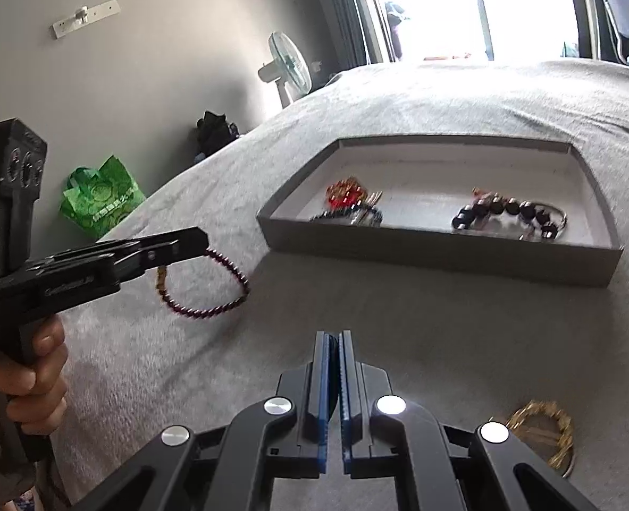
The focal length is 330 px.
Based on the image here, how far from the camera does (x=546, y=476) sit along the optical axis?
45 millimetres

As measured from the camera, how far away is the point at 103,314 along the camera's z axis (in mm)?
285

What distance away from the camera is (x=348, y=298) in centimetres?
23.1

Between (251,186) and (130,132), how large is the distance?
1.248m

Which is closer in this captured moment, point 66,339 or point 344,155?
point 66,339

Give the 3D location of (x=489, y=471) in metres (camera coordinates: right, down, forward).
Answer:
(0.038, 0.047, 0.052)

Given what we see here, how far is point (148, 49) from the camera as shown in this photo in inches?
48.37

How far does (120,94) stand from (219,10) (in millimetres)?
819

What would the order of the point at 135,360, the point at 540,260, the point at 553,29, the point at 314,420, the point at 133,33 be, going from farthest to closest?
the point at 553,29
the point at 133,33
the point at 135,360
the point at 540,260
the point at 314,420

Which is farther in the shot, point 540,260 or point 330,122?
point 330,122

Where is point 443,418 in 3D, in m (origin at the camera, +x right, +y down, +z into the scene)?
(0.066, 0.084, 0.143)

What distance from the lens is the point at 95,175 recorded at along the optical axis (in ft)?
3.720

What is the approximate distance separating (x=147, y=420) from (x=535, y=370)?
0.240 m

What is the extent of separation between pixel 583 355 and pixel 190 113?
5.908 ft

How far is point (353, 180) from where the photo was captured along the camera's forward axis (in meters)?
0.343

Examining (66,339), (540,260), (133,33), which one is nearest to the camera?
(540,260)

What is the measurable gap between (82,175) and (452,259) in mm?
1439

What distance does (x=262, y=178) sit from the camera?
0.460m

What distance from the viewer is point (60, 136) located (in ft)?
3.331

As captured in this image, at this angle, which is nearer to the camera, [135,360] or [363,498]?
[363,498]

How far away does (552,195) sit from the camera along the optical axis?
255mm

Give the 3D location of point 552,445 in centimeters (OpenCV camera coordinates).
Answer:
(11.6, 9.4, 10.9)

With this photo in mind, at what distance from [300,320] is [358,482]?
121 millimetres
